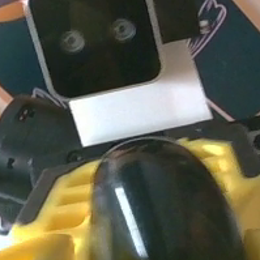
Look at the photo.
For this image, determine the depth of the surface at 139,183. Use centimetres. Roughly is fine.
9
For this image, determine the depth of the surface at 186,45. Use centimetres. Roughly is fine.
19
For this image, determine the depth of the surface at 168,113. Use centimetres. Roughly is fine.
20
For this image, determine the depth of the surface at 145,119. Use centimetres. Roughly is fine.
20
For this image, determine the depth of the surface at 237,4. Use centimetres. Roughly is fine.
66
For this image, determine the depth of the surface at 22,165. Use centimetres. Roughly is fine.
26
